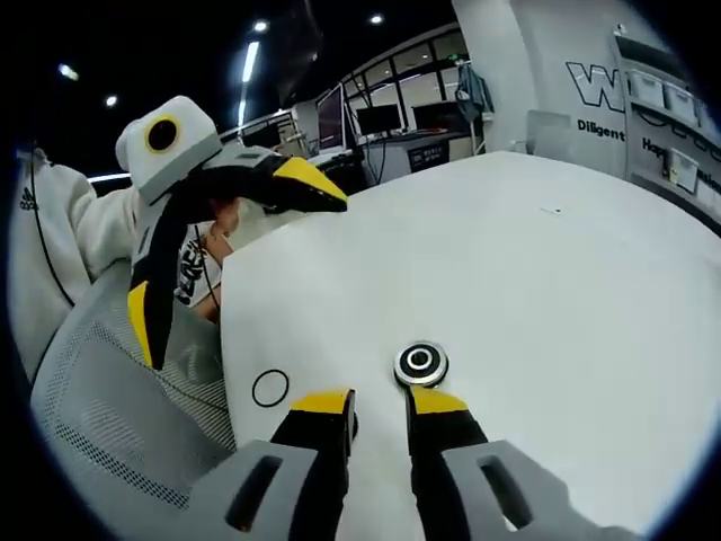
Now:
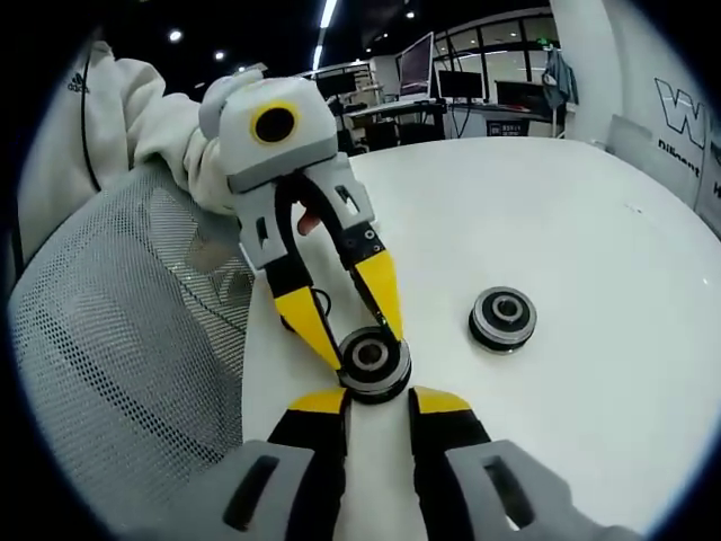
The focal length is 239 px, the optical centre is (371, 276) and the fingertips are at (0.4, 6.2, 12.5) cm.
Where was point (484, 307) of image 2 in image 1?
[401, 361]
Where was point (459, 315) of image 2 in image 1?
[386, 367]
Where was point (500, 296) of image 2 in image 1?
[413, 350]
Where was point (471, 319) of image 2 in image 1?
[394, 370]
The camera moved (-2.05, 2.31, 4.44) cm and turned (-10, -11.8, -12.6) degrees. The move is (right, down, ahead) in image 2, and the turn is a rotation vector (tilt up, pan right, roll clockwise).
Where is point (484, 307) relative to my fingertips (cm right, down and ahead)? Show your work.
In image 1: (401, 361)
Lens distortion: too large to triangulate
Estimated depth ≈ 13.2 cm
Right of the camera ≈ 6.9 cm
Down from the camera ≈ 1.8 cm
Offset = (right, down, depth) - fingertips = (6.9, 1.8, 13.2) - (0.4, 6.2, 12.5) = (6.5, -4.4, 0.7) cm
Would closing now pinch that exact spot? no
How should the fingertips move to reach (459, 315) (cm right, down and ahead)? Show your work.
In image 1: (386, 367)
Lens distortion: too large to triangulate
Estimated depth ≈ 15.4 cm
Right of the camera ≈ 6.0 cm
Down from the camera ≈ 2.6 cm
Offset = (right, down, depth) - fingertips = (6.0, 2.6, 15.4) - (0.4, 6.2, 12.5) = (5.6, -3.6, 2.9) cm
Would closing now pinch that exact spot? no
